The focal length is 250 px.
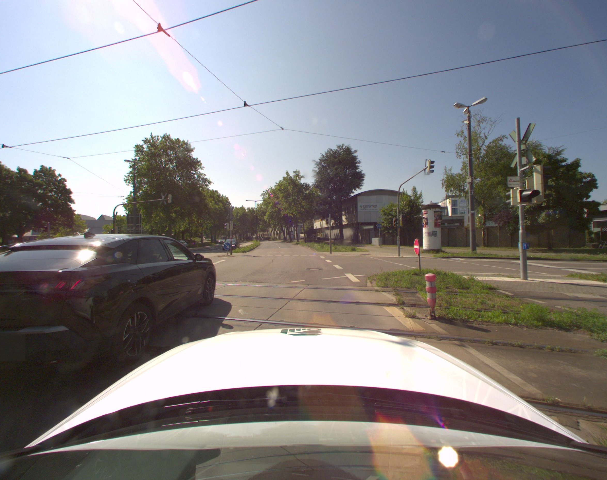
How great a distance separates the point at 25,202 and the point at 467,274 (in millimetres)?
50102

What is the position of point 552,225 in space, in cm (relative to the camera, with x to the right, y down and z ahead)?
(1963, -117, 2024)

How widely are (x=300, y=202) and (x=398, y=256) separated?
25.9 m

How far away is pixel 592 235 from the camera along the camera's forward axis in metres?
23.2

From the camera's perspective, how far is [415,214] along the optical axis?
1288 inches

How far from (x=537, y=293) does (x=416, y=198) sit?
96.9ft

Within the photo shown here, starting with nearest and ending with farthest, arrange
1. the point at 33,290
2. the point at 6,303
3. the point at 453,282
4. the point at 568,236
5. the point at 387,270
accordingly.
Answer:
the point at 6,303
the point at 33,290
the point at 453,282
the point at 387,270
the point at 568,236

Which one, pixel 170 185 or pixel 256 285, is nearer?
pixel 256 285

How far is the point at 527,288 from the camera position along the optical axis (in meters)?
7.00

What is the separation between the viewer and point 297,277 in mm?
9415

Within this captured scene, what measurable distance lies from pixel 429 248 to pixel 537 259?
7273 mm

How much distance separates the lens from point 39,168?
122ft

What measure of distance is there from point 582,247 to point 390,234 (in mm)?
19357

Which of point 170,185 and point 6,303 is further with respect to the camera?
point 170,185

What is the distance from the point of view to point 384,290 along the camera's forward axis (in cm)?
689

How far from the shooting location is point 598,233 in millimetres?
25221

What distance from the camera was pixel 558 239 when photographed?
2436cm

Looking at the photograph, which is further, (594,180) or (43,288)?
(594,180)

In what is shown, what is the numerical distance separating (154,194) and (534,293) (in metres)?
41.3

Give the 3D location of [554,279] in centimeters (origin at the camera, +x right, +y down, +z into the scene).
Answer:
(790, 122, 810)

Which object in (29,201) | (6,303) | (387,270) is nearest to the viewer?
(6,303)

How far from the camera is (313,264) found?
13.1 meters

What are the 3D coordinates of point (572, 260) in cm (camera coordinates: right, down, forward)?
(1560, 116, 1493)
